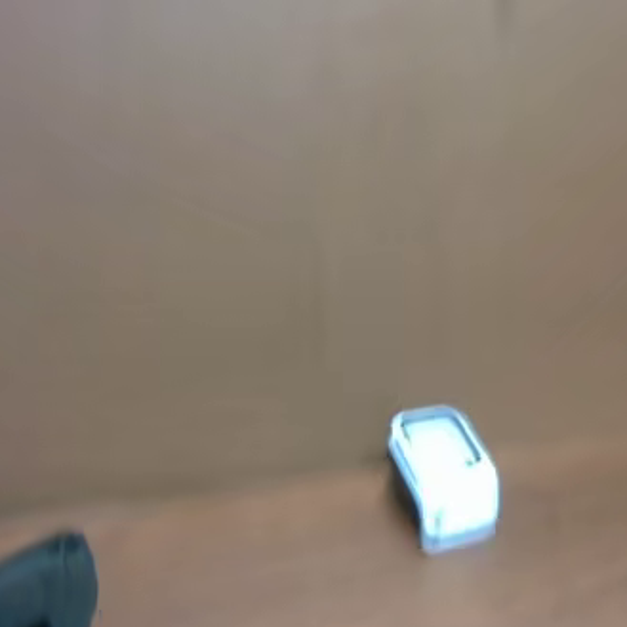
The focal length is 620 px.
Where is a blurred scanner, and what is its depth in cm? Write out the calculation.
Pixel: (444, 479)
Edges: (423, 407), (471, 544)
Apparent span = sqrt((471 - 423)**2 + (544 - 407)**2) = 145 px
Real span ~ 15.7 cm
Distance = focal length * real span / apparent span = 620 * 15.7 / 145 = 67.1 cm
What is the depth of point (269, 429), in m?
0.723
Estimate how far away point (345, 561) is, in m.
0.610
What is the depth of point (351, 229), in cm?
67.0
